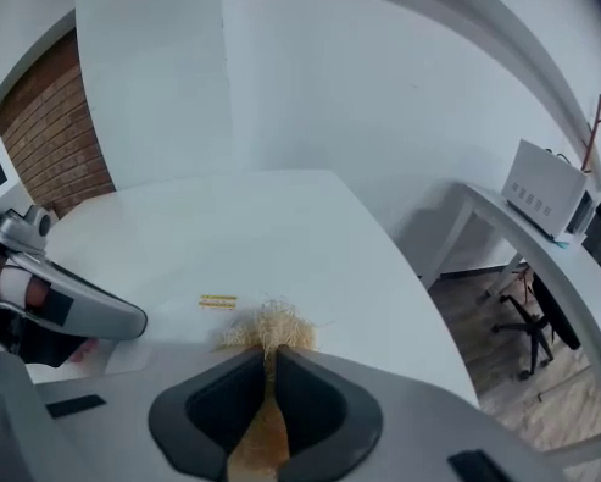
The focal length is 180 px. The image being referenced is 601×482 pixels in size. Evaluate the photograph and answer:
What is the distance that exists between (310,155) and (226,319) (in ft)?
2.00

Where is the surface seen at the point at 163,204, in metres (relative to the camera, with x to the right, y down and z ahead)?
(-0.263, -0.077, 0.299)

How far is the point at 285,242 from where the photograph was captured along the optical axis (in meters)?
0.22

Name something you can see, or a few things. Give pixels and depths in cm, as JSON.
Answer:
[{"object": "small yellow label", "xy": [220, 302], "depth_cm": 14.5}, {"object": "straw-coloured scrubber", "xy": [268, 333], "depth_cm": 10.1}]

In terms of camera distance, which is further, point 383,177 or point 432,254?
point 432,254

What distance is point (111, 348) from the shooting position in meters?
0.09

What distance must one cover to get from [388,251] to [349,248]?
0.05 meters

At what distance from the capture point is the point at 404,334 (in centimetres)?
13.5

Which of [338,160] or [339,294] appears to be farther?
[338,160]

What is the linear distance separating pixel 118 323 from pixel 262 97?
638 mm

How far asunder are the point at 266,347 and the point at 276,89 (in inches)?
25.33

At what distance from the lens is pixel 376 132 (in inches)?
23.33

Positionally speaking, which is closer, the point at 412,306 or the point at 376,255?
the point at 412,306

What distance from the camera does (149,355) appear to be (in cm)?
9.5

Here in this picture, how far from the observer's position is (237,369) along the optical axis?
0.228 feet

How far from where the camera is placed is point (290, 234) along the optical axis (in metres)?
0.23

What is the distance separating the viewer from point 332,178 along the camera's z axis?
1.353 feet

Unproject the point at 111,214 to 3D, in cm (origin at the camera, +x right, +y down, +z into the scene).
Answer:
(-40.2, -6.9, 27.6)
